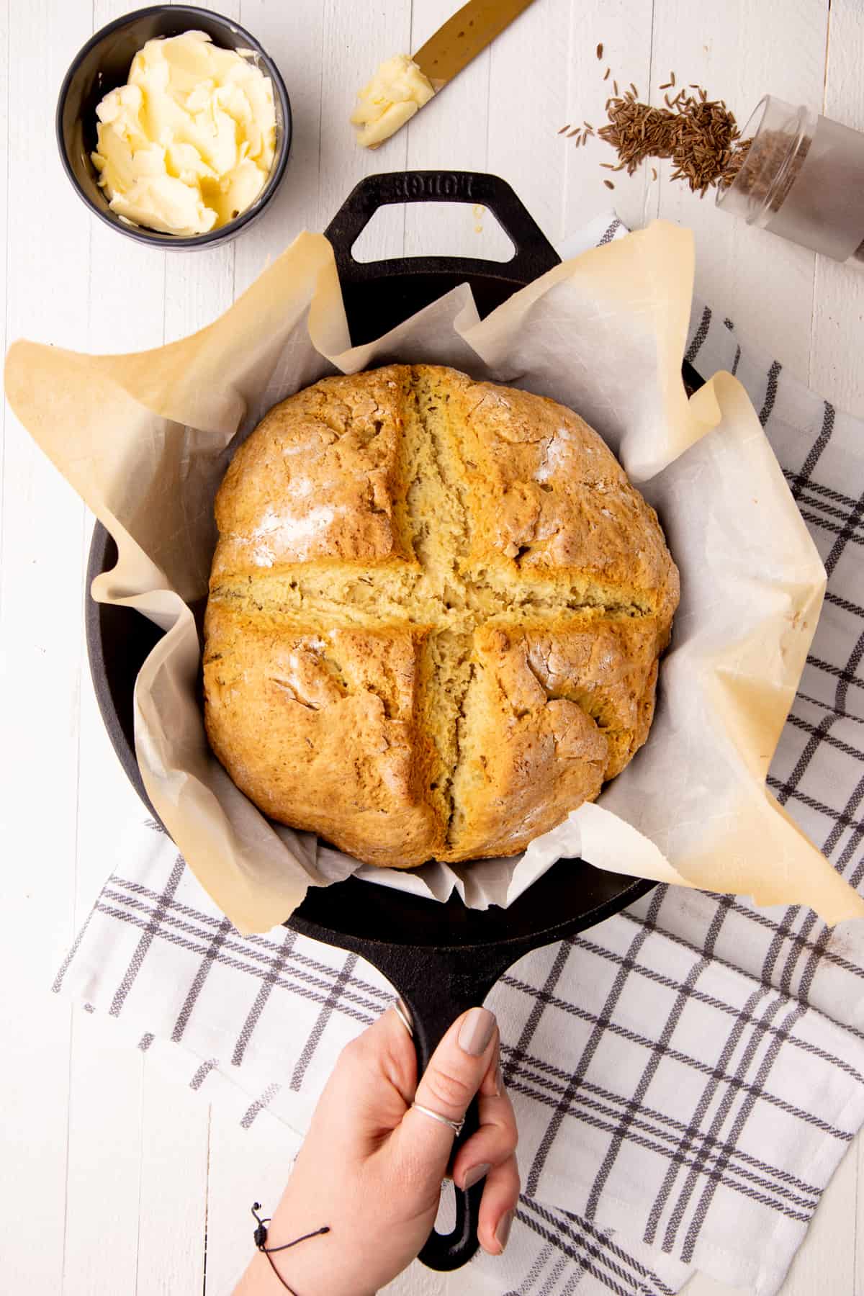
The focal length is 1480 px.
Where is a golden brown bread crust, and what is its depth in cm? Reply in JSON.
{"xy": [430, 615], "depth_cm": 59.1}
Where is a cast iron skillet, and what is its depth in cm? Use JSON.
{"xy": [366, 910], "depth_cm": 62.3}
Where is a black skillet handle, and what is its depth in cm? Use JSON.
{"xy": [432, 1020], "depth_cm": 60.8}
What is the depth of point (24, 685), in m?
0.73
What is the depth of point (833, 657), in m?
0.71
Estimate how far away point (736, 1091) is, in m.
0.71
